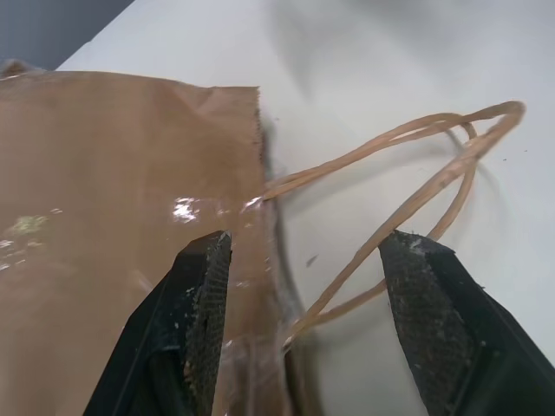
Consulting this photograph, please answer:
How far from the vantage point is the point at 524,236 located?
110mm

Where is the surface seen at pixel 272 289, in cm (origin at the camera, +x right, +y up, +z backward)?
(-0.1, -2.9, -12.6)

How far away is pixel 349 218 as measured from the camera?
0.136 metres

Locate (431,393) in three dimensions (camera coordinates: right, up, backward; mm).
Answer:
(33, -38, -72)

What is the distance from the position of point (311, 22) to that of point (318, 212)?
14.2 centimetres

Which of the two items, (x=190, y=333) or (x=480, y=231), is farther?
(x=480, y=231)

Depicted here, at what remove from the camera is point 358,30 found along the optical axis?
0.191 meters

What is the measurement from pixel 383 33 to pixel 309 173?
0.094 m

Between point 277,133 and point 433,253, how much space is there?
116 millimetres

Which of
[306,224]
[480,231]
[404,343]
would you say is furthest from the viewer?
[306,224]

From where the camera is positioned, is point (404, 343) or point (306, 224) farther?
point (306, 224)

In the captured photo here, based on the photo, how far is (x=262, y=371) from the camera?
0.362ft

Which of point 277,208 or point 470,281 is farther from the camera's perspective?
point 277,208

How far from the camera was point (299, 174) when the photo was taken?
0.152 meters

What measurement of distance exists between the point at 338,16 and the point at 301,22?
0.027 metres

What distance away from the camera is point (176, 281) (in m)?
0.072

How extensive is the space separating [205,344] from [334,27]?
0.197m

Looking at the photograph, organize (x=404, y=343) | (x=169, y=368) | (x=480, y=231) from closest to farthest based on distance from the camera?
(x=169, y=368), (x=404, y=343), (x=480, y=231)

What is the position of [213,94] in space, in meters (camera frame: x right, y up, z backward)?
(-0.033, 0.063, -0.180)

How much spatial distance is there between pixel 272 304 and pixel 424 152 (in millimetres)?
81

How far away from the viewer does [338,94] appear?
0.569 ft

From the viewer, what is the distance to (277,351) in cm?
11.1

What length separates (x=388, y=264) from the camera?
9.4cm
